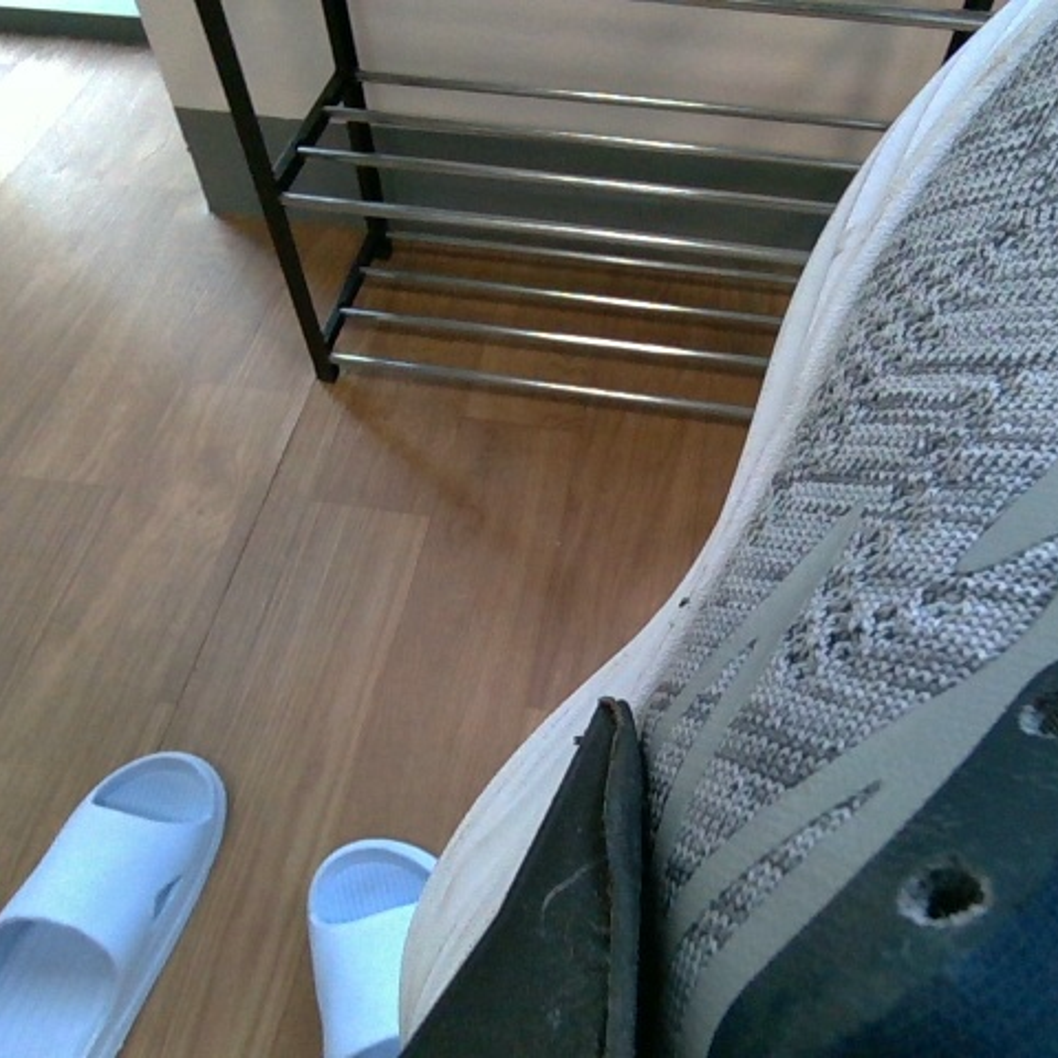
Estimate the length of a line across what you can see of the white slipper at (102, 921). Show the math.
Real size ≈ 9.1 cm
Opposite edges: (26, 881), (166, 955)
Apparent size = sqrt((166 - 26)^2 + (955 - 881)^2) = 158 px
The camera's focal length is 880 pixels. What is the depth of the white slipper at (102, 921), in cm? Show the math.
Depth = focal length * real size / apparent size = 880 * 9.1 / 158 = 50.7 cm
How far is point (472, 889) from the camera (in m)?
0.118
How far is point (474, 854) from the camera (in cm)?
12.3
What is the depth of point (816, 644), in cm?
7.9
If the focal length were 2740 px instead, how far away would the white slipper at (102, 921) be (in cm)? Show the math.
Depth = focal length * real size / apparent size = 2740 * 9.1 / 158 = 157.8 cm
